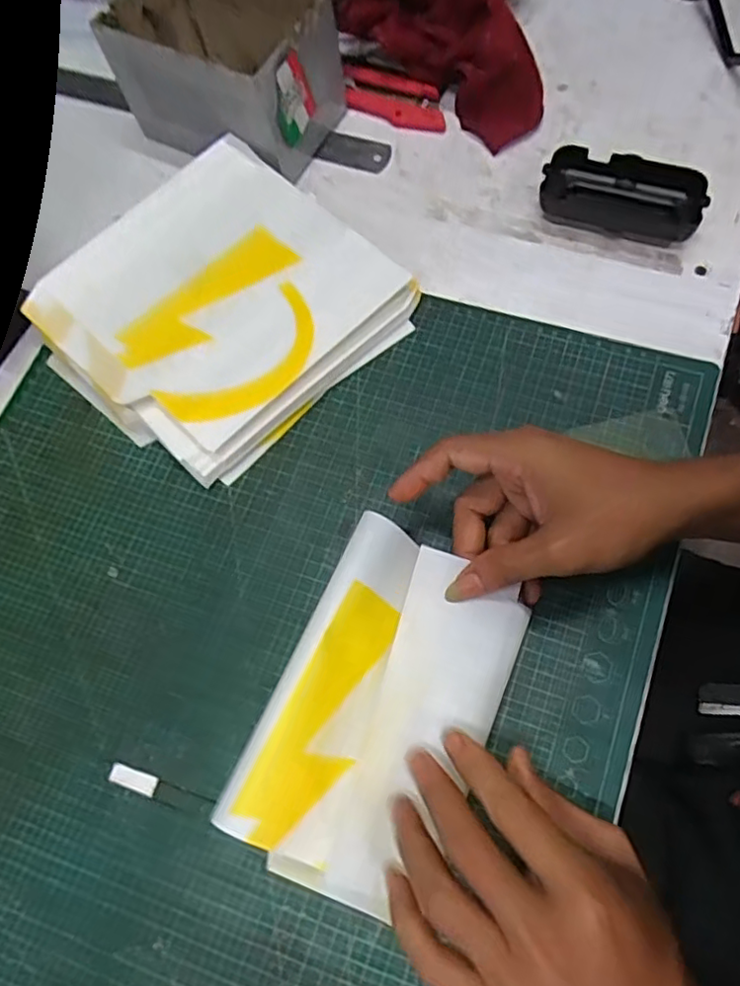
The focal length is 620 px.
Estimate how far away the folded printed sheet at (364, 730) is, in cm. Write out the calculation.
Endpoints: (457, 560), (295, 884)
Actual size ≈ 18.7 cm
Apparent size = √((457 - 295)² + (884 - 560)²) = 362 px
Distance = focal length × actual size / apparent size = 620 × 18.7 / 362 = 32.0 cm
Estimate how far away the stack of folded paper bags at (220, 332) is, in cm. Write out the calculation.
Endpoints: (101, 412), (331, 213)
Actual size ≈ 20.9 cm
Apparent size = √((331 - 101)² + (412 - 213)²) = 304 px
Distance = focal length × actual size / apparent size = 620 × 20.9 / 304 = 42.6 cm
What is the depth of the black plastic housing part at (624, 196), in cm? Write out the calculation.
Endpoints: (542, 172), (708, 205)
Actual size ≈ 12.1 cm
Apparent size = √((708 - 542)² + (205 - 172)²) = 169 px
Distance = focal length × actual size / apparent size = 620 × 12.1 / 169 = 44.4 cm
